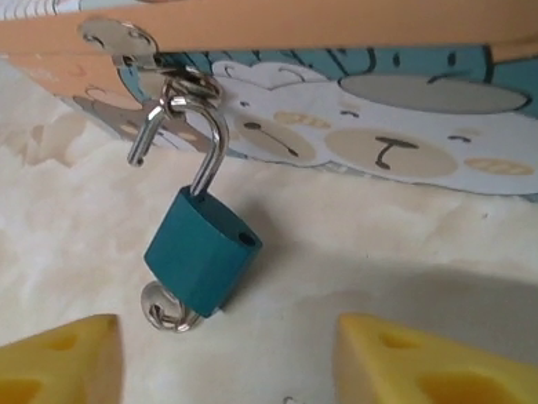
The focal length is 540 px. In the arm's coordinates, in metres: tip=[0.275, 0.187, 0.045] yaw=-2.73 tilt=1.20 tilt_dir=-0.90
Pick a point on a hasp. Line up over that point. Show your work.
Hasp: at (116, 47)
Going straight down, the gripper lands at: (324, 385)
Offset right in the picture ~ -0.012 m
Offset up in the picture ~ 0.059 m
Picture right, in the arm's axes = (cos(yaw), sin(yaw)) = (cos(-2.73), sin(-2.73)) = (-0.916, -0.400)
Picture up, in the arm's axes = (-sin(yaw), cos(yaw)) = (0.400, -0.916)
Move = offset right * picture right + offset up * picture up = -0.012 * (-0.916, -0.400) + 0.059 * (0.400, -0.916) = (0.035, -0.049) m
New position = tip + move = (0.275, 0.187) + (0.035, -0.049) = (0.310, 0.138) m
Length of the move = sqrt(0.035**2 + (-0.049)**2) = 0.060 m
Lined up before the move (within 0.02 m)? 0.060 >= 0.02, so no
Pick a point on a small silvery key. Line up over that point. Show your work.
Small silvery key: at (162, 309)
Going straight down, the gripper lands at: (324, 385)
Offset right in the picture ~ -0.045 m
Offset up in the picture ~ 0.026 m
Picture right, in the arm's axes = (cos(yaw), sin(yaw)) = (cos(-2.73), sin(-2.73)) = (-0.916, -0.400)
Picture up, in the arm's axes = (-sin(yaw), cos(yaw)) = (0.400, -0.916)
Move = offset right * picture right + offset up * picture up = -0.045 * (-0.916, -0.400) + 0.026 * (0.400, -0.916) = (0.052, -0.006) m
New position = tip + move = (0.275, 0.187) + (0.052, -0.006) = (0.327, 0.181) m
Length of the move = sqrt(0.052**2 + (-0.006)**2) = 0.052 m
Lined up before the move (within 0.02 m)? 0.052 >= 0.02, so no
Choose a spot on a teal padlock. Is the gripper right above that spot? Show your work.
Teal padlock: at (204, 250)
Going straight down, the gripper lands at: (324, 385)
Offset right in the picture ~ -0.019 m
Offset up in the picture ~ 0.030 m
Picture right, in the arm's axes = (cos(yaw), sin(yaw)) = (cos(-2.73), sin(-2.73)) = (-0.916, -0.400)
Picture up, in the arm's axes = (-sin(yaw), cos(yaw)) = (0.400, -0.916)
Move = offset right * picture right + offset up * picture up = -0.019 * (-0.916, -0.400) + 0.030 * (0.400, -0.916) = (0.029, -0.020) m
New position = tip + move = (0.275, 0.187) + (0.029, -0.020) = (0.304, 0.167) m
Length of the move = sqrt(0.029**2 + (-0.020)**2) = 0.035 m
Lined up (within 0.02 m)? 0.035 >= 0.02, so no
